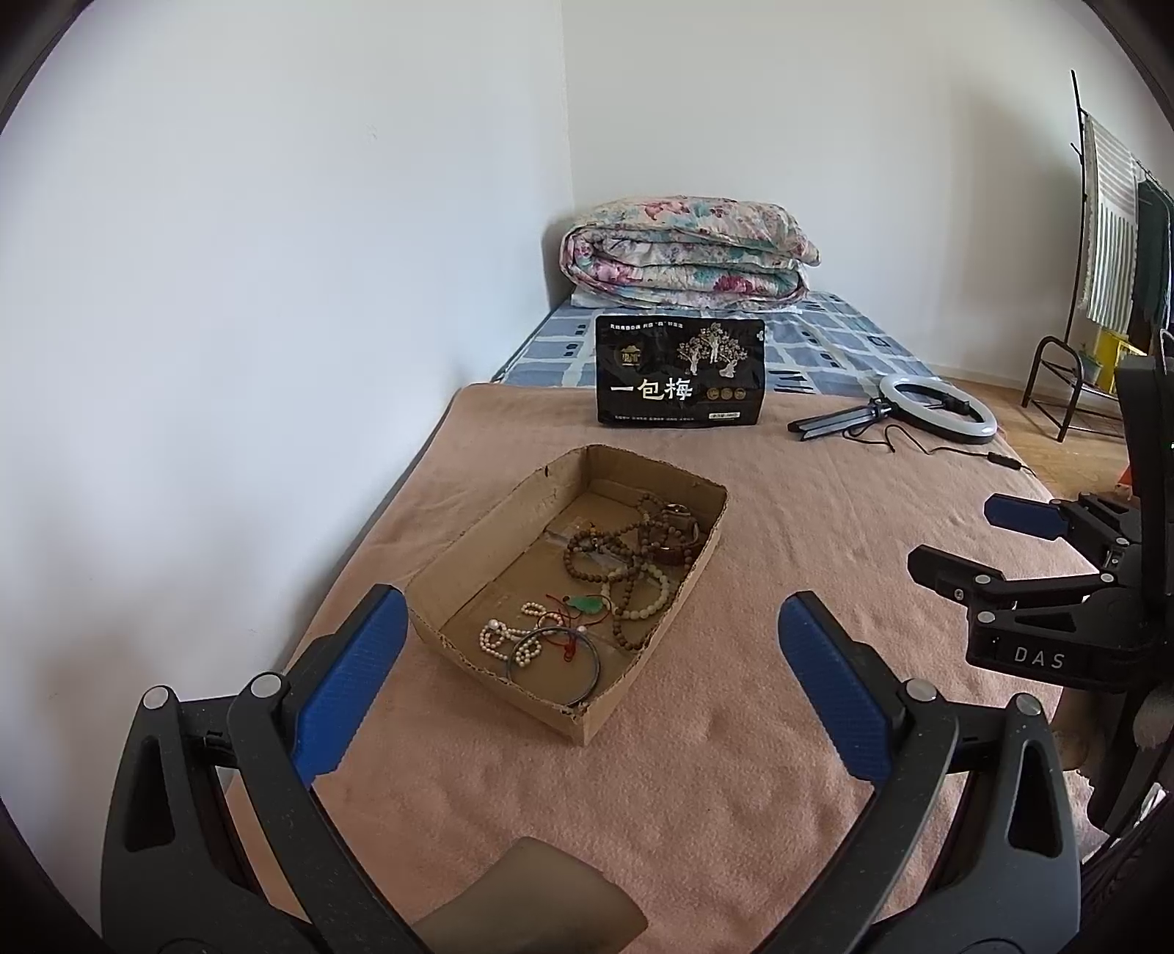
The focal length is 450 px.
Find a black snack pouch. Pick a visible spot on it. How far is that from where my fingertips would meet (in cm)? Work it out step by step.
Where the fingertips would meet: pixel (588, 581), depth ~ 13.1 cm
Black snack pouch: pixel (679, 370), depth ~ 59.4 cm
Ahead = object depth - fingertip depth = 59.4 - 13.1 = 46.3 cm
Right of the fingertips ~ 12.2 cm
Down from the fingertips ~ -16.0 cm
Straight-line distance = sqrt(ahead**2 + right**2 + down**2) = sqrt(46.3**2 + 12.2**2 + (-16.0)**2) = 50.5 cm
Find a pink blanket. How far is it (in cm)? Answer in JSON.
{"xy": [769, 733], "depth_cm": 26.2}
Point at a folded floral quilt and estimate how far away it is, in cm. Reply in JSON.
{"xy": [687, 245], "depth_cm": 113.0}
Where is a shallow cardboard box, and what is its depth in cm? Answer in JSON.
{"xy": [468, 558], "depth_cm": 37.0}
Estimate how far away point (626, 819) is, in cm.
22.2
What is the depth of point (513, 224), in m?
0.915
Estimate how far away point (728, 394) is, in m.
0.600
